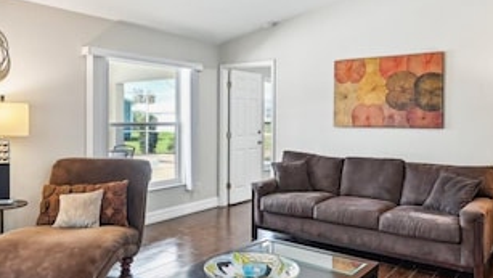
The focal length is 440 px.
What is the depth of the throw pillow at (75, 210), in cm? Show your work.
Opposite edges: (53, 226), (103, 190)
Physical span ≈ 48.0 cm
Apparent span = √((103 − 53)² + (226 − 190)²) = 62 px
Depth = focal length × physical span / apparent span = 440 × 48.0 / 62 = 340.6 cm
